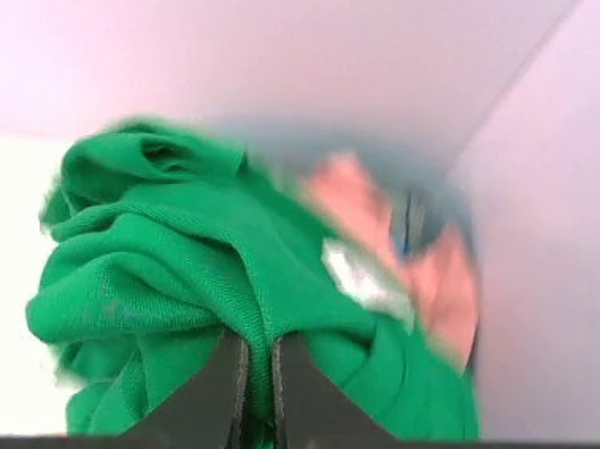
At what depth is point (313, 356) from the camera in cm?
13.2

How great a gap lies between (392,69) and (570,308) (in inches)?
7.83

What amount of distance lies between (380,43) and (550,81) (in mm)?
109

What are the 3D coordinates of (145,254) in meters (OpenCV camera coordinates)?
(-0.034, 0.007, 0.134)

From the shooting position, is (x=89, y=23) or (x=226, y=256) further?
(x=89, y=23)

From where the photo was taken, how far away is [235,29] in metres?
0.41

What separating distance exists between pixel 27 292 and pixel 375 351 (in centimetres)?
40.9

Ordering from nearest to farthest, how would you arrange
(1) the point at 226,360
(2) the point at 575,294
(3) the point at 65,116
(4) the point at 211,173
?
(1) the point at 226,360 → (4) the point at 211,173 → (2) the point at 575,294 → (3) the point at 65,116

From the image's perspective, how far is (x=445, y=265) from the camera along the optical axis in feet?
1.52

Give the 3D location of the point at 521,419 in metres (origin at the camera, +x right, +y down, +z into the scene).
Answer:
(0.132, 0.117, 0.373)

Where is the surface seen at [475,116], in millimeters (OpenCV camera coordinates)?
(132, -81, 481)

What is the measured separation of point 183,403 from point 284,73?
1.261 feet

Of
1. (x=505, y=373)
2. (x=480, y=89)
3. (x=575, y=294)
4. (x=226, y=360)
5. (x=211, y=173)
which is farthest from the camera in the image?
(x=480, y=89)

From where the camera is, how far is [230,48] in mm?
430

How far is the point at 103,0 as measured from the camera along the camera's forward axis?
1.310 ft

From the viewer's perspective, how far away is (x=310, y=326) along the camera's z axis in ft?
0.43

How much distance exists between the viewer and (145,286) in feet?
0.44

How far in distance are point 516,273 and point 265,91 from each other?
22.0cm

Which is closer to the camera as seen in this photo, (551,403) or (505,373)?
(551,403)

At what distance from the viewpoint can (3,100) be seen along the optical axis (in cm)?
50.7

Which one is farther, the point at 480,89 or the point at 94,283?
the point at 480,89

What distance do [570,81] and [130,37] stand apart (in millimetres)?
283

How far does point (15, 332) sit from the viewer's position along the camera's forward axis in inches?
18.42
